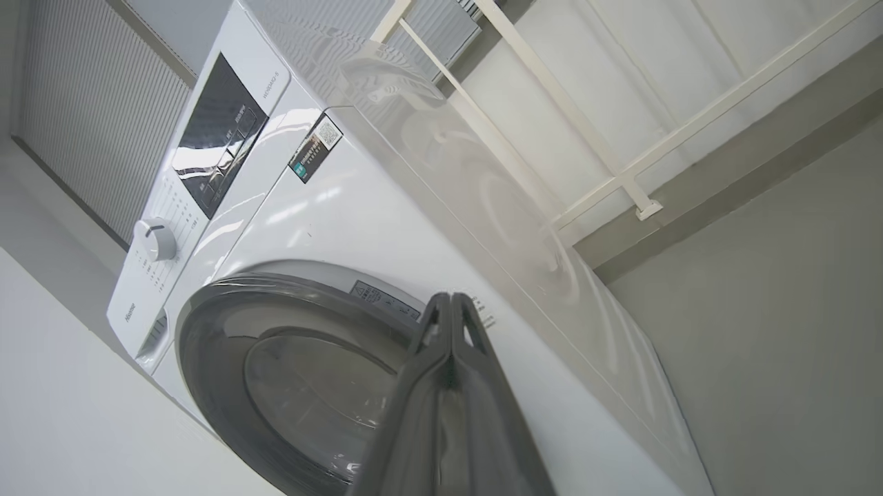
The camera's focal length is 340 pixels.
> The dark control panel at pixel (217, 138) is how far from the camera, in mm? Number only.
353
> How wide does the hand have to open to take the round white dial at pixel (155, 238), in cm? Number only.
4.6
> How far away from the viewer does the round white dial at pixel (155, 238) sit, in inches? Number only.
16.1
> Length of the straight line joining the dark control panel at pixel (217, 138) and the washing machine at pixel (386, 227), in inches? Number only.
8.1
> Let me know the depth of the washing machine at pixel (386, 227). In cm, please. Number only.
32.4
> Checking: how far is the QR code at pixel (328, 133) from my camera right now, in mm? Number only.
307
